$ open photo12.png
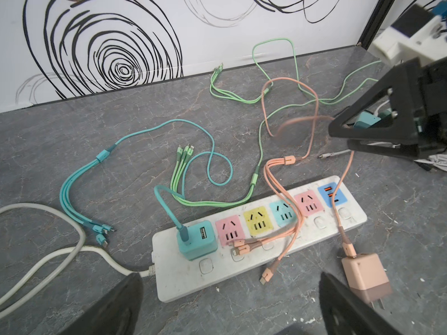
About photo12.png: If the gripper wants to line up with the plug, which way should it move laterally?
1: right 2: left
1
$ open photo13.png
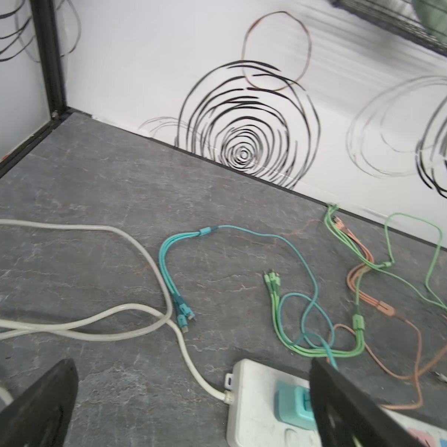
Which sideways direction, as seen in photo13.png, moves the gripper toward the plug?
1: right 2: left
1
